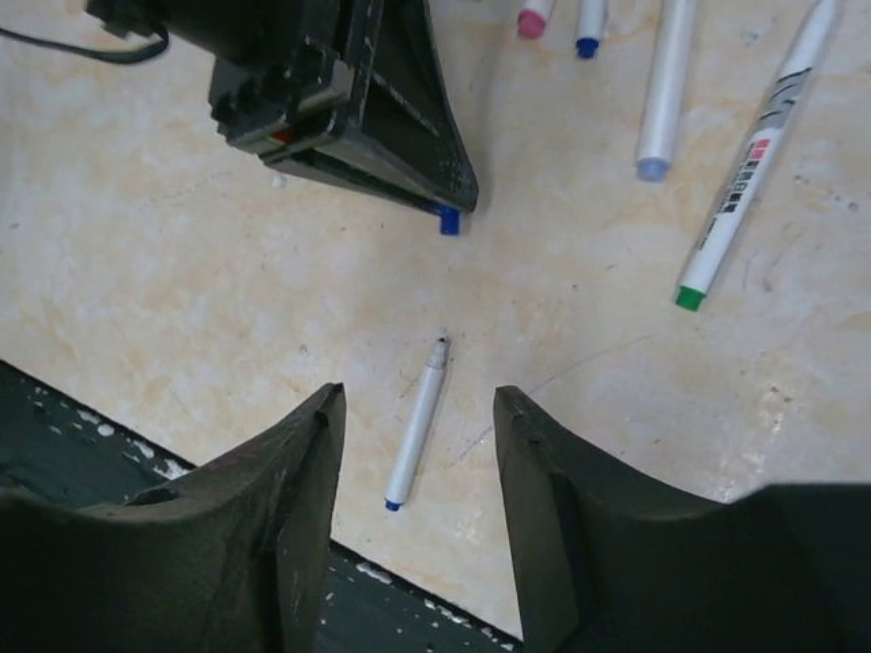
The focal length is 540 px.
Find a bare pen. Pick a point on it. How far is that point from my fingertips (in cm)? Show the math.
Where the fingertips would meet: at (421, 403), depth ≈ 14.9 cm
Bare pen: at (415, 438), depth ≈ 24.7 cm
Ahead = object depth - fingertip depth = 24.7 - 14.9 = 9.8 cm
Right of the fingertips ≈ -0.5 cm
Down from the fingertips ≈ 3.0 cm
Straight-line distance = √(ahead² + right² + down²) = √(9.8² + (-0.5)² + 3.0²) = 10.3 cm
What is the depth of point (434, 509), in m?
0.249
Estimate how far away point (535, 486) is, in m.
0.105
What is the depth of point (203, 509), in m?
0.070
